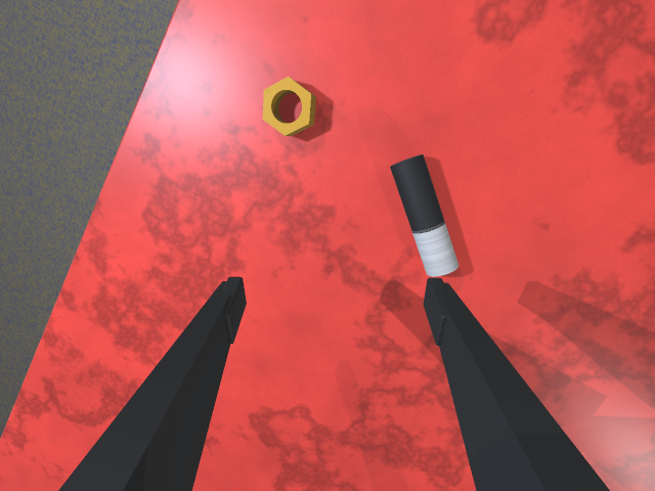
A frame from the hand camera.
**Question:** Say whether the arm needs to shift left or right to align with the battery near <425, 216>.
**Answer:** right

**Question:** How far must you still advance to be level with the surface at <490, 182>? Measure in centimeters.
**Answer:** approx. 7.2 cm

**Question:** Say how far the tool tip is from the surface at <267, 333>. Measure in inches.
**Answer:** approx. 4.6 in

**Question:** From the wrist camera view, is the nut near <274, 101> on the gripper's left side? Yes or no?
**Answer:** yes

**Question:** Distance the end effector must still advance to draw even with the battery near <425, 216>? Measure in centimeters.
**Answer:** approx. 5.5 cm

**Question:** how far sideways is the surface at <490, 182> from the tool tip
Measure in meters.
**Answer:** right by 0.085 m

